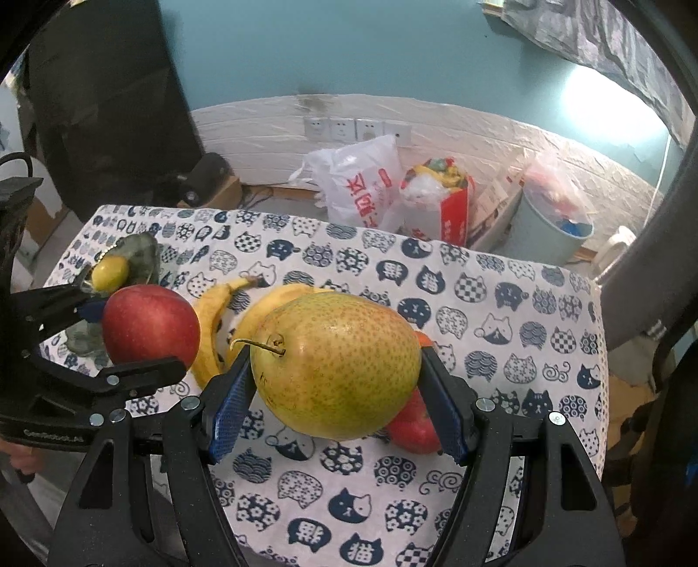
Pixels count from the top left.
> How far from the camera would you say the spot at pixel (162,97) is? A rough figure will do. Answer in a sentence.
Measured from the camera, the spot at pixel (162,97) is 25 inches away.
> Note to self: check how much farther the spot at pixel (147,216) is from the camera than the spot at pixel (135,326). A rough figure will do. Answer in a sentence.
Measured from the camera, the spot at pixel (147,216) sits behind the spot at pixel (135,326) by 13 inches.
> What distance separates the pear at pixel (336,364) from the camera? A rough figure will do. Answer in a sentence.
From the lens, the pear at pixel (336,364) is about 3 inches away.
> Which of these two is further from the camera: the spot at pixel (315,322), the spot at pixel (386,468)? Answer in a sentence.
Of the spot at pixel (315,322) and the spot at pixel (386,468), the one with the larger depth is the spot at pixel (386,468).
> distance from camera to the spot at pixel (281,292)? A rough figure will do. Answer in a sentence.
Relative to the camera, the spot at pixel (281,292) sits at a depth of 12 inches.
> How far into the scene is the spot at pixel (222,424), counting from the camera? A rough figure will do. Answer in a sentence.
The distance between the lens and the spot at pixel (222,424) is 3 inches.
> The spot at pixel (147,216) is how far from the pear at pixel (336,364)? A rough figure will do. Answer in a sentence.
distance from the pear at pixel (336,364) to the spot at pixel (147,216) is roughly 23 inches
